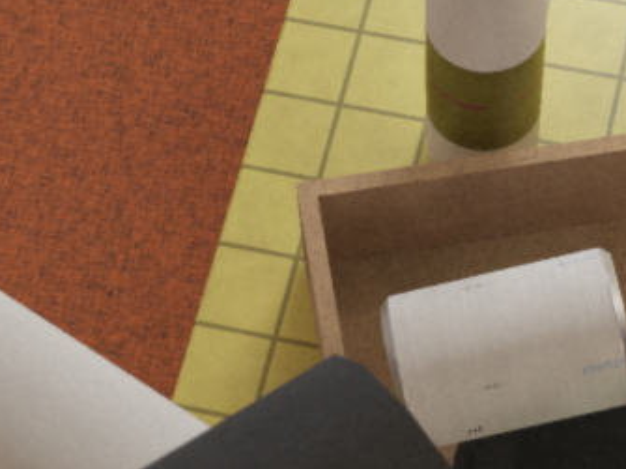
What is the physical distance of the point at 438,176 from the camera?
1.260 metres

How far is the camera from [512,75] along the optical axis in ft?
4.096

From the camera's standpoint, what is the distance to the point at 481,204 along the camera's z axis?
1289 mm

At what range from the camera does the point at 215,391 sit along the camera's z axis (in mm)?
1290

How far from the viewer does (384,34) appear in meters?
1.392

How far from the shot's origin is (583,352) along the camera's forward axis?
1149 mm

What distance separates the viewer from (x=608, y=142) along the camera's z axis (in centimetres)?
126.5

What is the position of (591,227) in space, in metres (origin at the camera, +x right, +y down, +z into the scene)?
(0.145, -0.004, 1.324)

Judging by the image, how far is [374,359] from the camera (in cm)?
129.2

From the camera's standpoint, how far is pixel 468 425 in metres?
1.167
